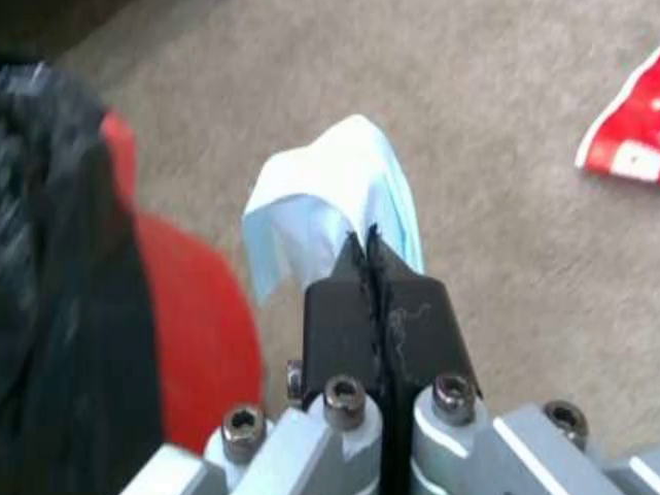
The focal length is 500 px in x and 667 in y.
<question>What depth would a depth sensor at the camera report for the spot at column 629, row 109 in mm?</question>
<answer>492 millimetres</answer>
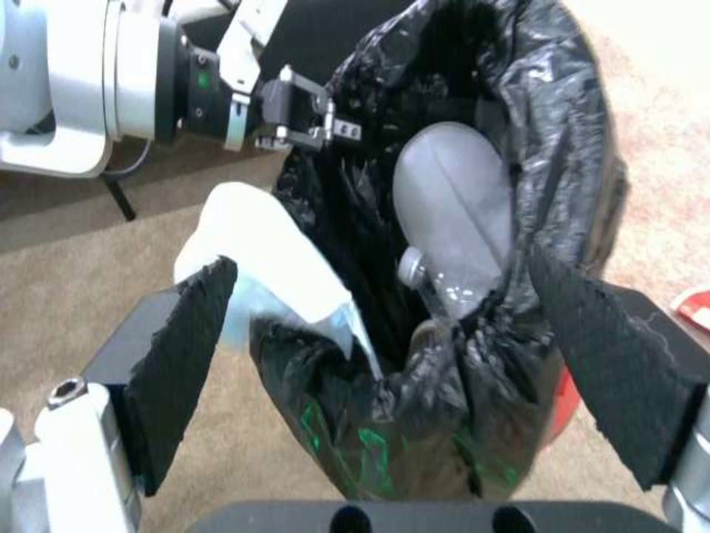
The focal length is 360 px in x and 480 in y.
<question>What depth would a depth sensor at the camera report for the spot at column 684, row 86 in mm?</question>
<answer>986 millimetres</answer>
